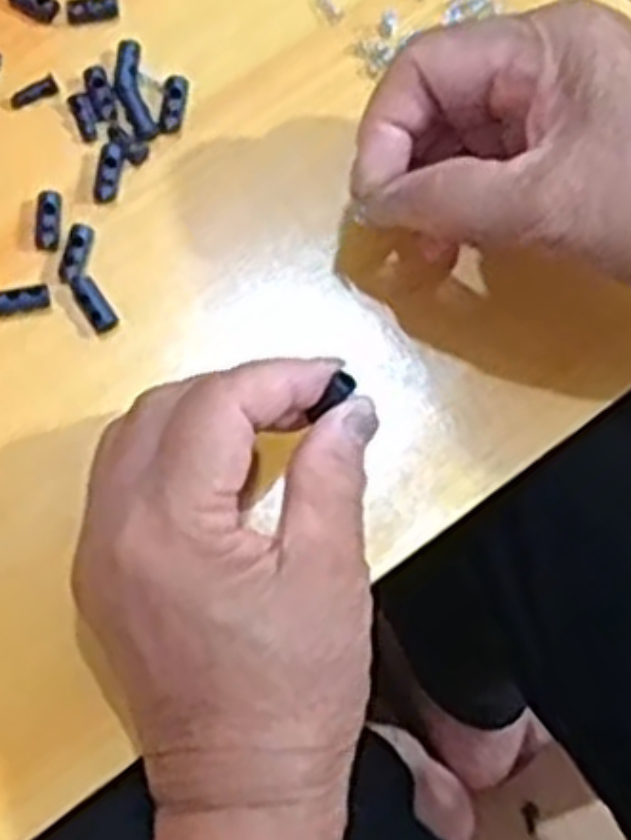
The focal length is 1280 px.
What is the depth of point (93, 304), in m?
0.413
